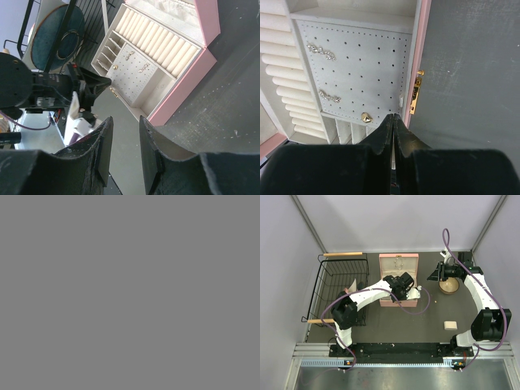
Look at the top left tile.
The range from the camera to the round dark-teal plate at (52, 32) is 38.9 cm.
Looking at pixel (186, 99) and pixel (119, 185), what sits nearer the lens is pixel (186, 99).
Of pixel (57, 8) and pixel (227, 128), the one nearer the lens is pixel (227, 128).
